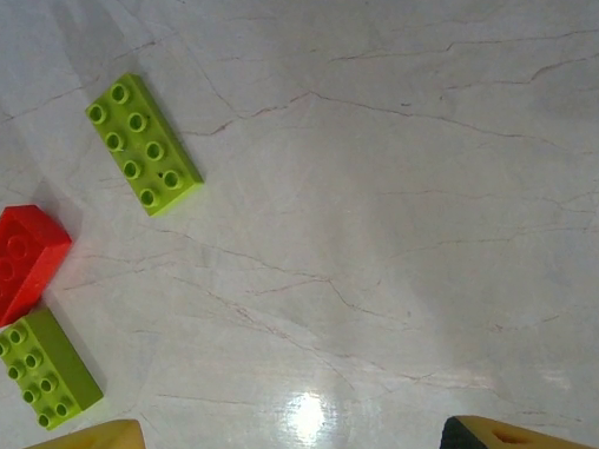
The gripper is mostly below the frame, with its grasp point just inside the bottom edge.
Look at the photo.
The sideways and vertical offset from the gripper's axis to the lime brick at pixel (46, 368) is 13.6cm left and 9.2cm down.
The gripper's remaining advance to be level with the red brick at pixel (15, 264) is 15.4cm.
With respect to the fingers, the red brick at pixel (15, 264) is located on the left.
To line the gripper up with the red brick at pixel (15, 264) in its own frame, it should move 14.7cm left and 3.4cm down.
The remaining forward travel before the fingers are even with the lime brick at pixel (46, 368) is 13.9cm.
